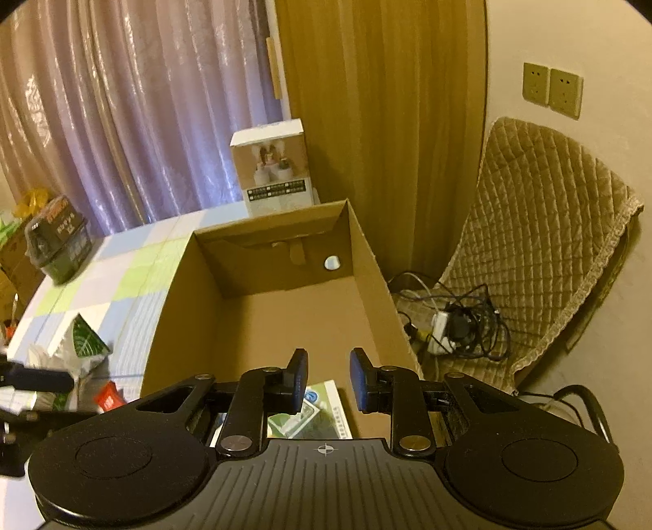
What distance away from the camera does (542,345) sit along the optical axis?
1.584 ft

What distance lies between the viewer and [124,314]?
1.524 ft

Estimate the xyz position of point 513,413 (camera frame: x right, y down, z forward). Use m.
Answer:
(0.048, 0.033, 0.062)

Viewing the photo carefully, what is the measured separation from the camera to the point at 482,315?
703 mm

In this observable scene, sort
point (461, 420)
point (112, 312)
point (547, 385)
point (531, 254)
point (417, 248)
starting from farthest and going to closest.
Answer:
point (417, 248)
point (547, 385)
point (531, 254)
point (112, 312)
point (461, 420)

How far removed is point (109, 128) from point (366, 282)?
1537 millimetres

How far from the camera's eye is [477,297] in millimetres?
724

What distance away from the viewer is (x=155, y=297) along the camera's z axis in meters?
0.488

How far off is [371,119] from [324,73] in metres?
0.155

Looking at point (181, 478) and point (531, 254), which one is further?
point (531, 254)

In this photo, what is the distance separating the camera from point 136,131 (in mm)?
1193

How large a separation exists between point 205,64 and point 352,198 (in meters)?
1.062

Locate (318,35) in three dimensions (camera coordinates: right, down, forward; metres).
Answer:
(-0.013, -0.513, 0.480)

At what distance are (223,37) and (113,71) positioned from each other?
572 mm

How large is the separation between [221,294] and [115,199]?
140.1cm

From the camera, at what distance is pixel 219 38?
0.999 m

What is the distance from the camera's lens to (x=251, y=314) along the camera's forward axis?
432mm

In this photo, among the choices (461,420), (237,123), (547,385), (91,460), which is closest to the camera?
(91,460)

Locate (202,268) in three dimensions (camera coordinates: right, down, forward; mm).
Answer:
(-165, -20, 391)

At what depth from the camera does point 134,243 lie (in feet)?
2.108

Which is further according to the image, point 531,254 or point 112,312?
point 531,254

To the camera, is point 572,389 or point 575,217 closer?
point 572,389

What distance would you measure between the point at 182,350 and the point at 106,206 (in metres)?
1.588
